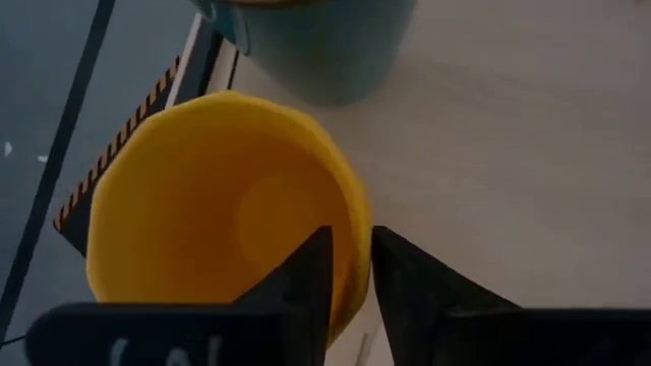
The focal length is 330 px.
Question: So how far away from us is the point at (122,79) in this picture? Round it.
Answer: 4 feet

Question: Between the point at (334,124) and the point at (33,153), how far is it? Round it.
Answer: 5 feet

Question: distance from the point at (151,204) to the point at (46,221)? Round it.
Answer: 5 feet

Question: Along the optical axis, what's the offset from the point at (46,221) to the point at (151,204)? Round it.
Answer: -4 feet

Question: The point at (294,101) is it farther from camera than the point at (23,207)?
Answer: nope

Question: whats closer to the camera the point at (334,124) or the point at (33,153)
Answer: the point at (334,124)

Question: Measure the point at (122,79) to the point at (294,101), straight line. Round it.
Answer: 4 feet

